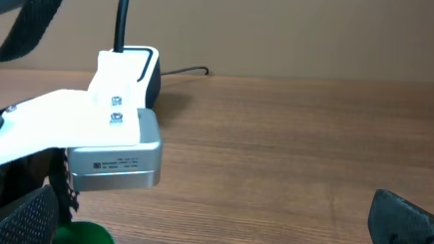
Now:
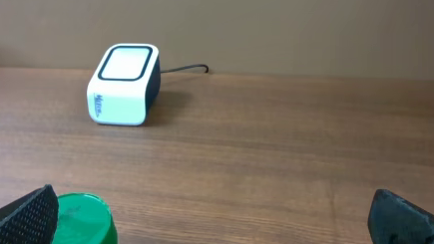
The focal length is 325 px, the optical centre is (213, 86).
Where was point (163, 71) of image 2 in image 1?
[163, 73]
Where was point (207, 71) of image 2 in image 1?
[206, 73]
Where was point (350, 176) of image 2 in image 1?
[350, 178]
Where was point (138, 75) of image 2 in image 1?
[138, 77]
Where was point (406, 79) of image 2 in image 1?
[405, 81]
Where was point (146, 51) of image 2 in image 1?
[146, 53]
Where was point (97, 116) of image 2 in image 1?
hidden
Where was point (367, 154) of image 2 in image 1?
[367, 156]
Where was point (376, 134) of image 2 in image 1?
[376, 136]
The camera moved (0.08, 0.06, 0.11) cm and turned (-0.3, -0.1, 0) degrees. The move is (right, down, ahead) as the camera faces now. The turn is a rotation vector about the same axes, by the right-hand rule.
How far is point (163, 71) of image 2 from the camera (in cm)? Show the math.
Match in image 1: (163, 73)
Lens distortion: small
Corrected for the turn = (163, 73) rotated by (0.3, 0.1, 0) degrees = (164, 71)
Parallax in x = 164 − 163 = 1 px, too small to triangulate
Estimated depth ≈ 65.0 cm
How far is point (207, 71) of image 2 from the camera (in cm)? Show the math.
Match in image 1: (206, 73)
Lens distortion: small
Corrected for the turn = (206, 73) rotated by (0.3, 0.1, 0) degrees = (207, 71)
Parallax in x = 207 − 207 = 0 px, too small to triangulate
Estimated depth ≈ 64.8 cm
